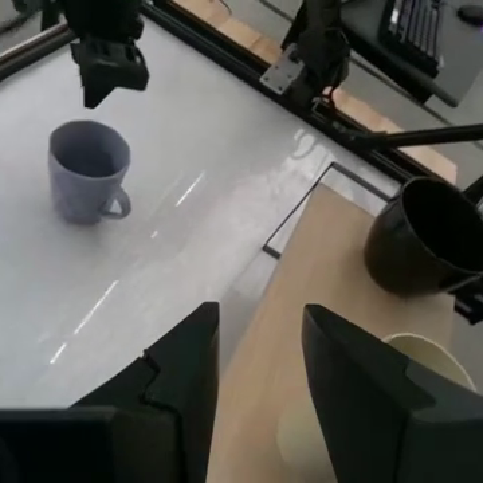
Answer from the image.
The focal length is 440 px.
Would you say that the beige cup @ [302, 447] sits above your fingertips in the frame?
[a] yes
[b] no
[b]
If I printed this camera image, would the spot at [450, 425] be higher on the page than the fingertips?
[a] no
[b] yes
[a]
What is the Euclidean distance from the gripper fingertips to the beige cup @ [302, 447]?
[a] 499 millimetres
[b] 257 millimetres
[b]
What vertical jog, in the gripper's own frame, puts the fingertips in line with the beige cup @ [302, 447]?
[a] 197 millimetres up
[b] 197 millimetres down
[b]
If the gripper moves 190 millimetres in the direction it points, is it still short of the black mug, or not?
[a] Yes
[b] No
[a]
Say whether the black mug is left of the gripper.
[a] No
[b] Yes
[a]
